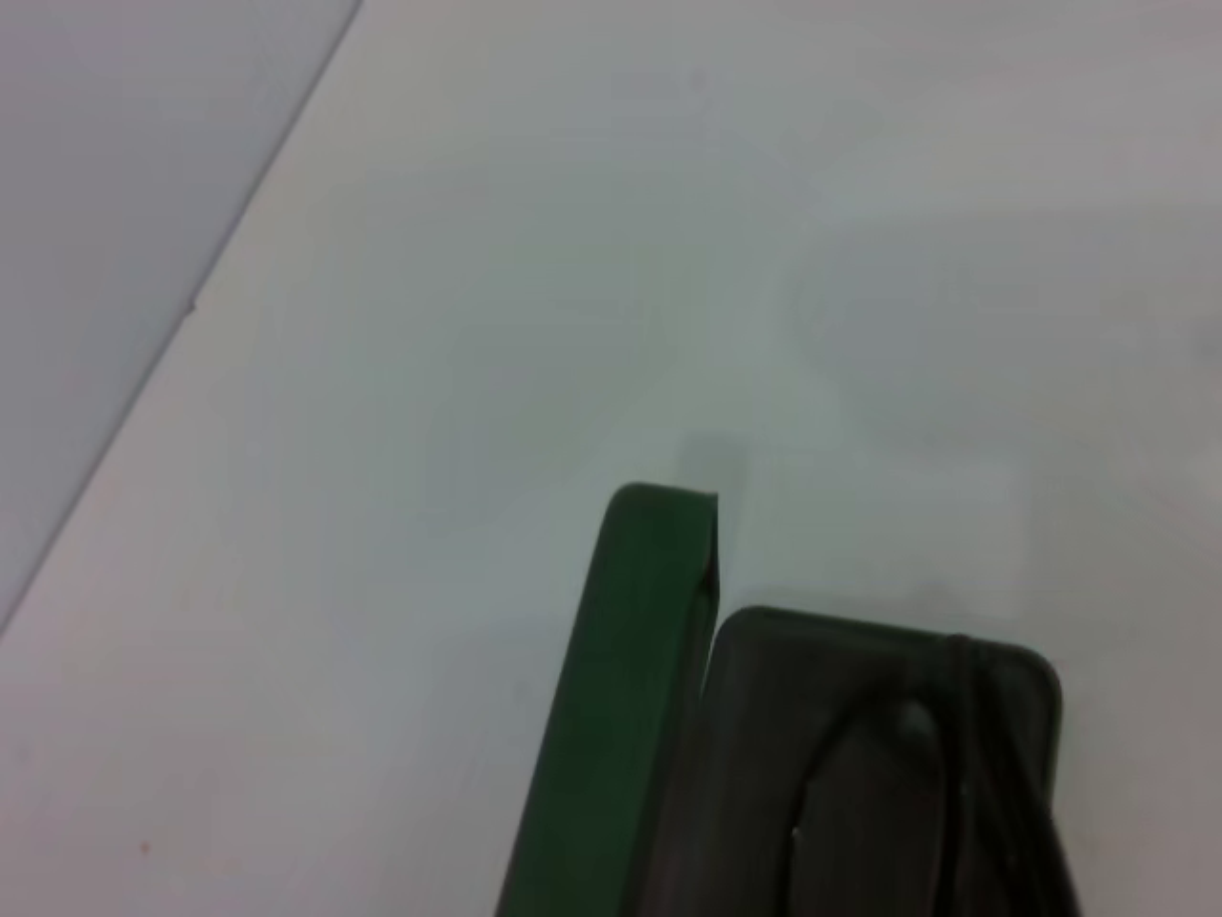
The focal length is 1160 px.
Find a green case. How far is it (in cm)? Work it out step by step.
Position in the image: (646, 616)
Opposite edges: (555, 692), (679, 725)
Apparent size = √((679 − 555)² + (725 − 692)²) = 128 px
Real size ≈ 1.9 cm
Distance from the camera = focal length × real size ÷ apparent size = 1160 × 1.9 ÷ 128 = 17.2 cm
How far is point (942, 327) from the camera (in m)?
0.26
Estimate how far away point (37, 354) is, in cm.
30.8
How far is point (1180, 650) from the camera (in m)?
0.22
